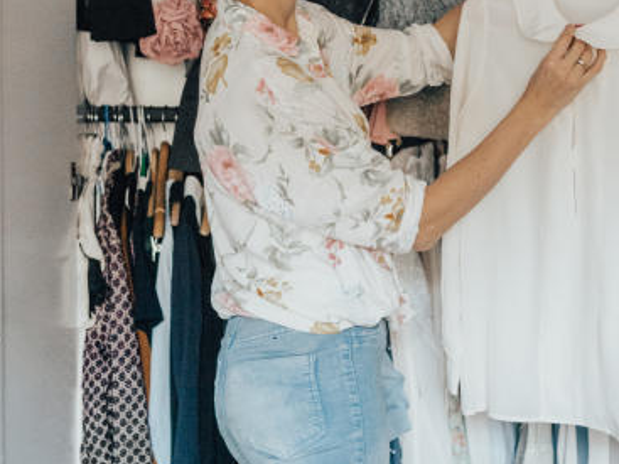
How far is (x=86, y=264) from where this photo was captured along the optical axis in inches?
76.7

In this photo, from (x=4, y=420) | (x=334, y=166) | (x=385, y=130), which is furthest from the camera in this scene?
(x=385, y=130)

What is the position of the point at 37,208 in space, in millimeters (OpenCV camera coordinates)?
(-486, -44, 1703)

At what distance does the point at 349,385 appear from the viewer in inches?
54.5

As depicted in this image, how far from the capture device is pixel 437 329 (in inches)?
73.9

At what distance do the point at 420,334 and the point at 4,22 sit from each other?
3.11 feet

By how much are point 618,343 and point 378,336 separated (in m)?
0.41

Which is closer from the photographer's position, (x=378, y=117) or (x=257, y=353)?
(x=257, y=353)

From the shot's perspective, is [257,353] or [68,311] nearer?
[257,353]

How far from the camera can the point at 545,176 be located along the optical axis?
63.3 inches

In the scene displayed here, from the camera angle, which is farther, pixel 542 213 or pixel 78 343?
pixel 78 343

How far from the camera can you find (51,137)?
1.76 metres

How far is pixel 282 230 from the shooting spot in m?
1.36

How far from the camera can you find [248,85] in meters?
1.33

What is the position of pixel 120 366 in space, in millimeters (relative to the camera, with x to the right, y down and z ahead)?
(-376, 266, 1912)

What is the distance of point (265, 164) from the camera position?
51.1 inches

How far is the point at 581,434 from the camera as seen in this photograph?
6.16ft

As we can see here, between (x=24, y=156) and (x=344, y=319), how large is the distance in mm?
639

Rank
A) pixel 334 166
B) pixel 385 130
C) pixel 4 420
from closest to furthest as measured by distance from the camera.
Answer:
pixel 334 166, pixel 4 420, pixel 385 130

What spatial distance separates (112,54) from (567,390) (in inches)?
43.6

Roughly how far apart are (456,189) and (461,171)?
33mm

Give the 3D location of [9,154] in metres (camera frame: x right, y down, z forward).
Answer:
(-0.49, -0.13, 1.54)

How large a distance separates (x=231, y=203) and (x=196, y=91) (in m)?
0.25
